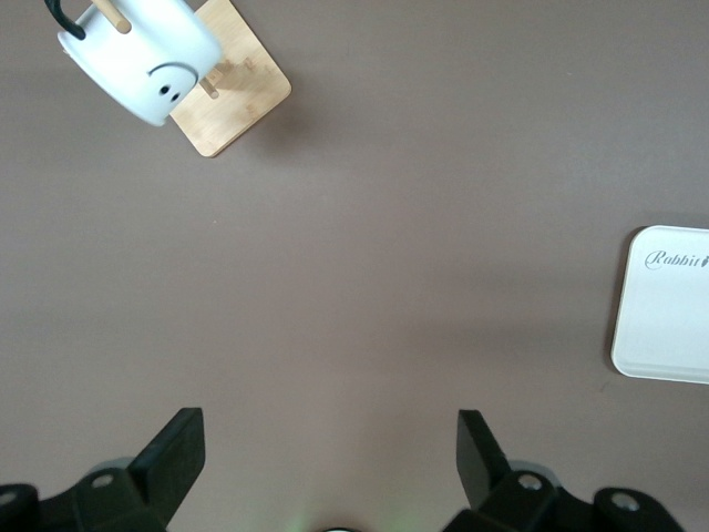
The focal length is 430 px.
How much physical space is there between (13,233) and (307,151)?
464 millimetres

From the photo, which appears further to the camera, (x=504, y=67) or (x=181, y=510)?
(x=181, y=510)

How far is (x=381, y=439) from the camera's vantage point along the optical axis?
0.66 m

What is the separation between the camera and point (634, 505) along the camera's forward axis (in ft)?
0.30

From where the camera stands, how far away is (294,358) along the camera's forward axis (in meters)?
0.65

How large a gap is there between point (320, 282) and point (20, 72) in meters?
0.52

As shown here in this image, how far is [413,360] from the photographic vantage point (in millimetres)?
642

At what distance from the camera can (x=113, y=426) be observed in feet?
2.23

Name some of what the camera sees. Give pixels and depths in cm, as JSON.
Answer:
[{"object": "rack", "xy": [238, 95], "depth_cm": 59.1}]

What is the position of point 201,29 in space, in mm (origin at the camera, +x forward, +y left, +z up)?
(334, 123, 189)

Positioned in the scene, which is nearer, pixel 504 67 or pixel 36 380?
pixel 504 67

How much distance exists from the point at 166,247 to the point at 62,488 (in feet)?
1.46

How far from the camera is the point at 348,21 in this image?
58.1cm

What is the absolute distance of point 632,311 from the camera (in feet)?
2.00

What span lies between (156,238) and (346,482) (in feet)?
1.56

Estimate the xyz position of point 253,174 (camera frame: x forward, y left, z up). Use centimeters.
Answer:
(61.5, 15.0, 13.8)

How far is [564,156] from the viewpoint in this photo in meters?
0.59

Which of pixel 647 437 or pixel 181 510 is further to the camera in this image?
pixel 181 510
